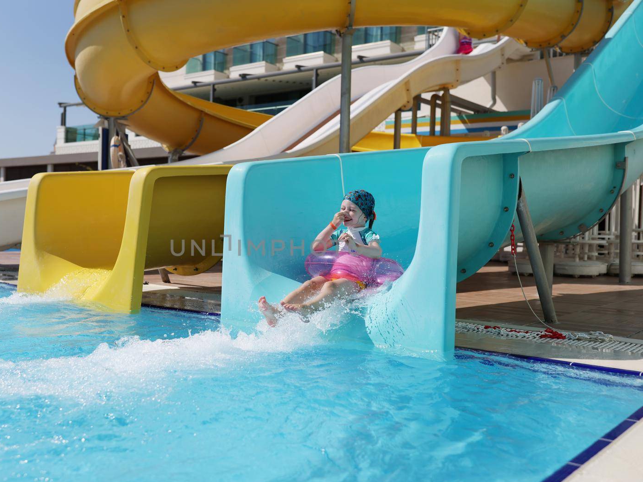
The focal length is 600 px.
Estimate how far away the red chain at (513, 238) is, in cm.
405.9
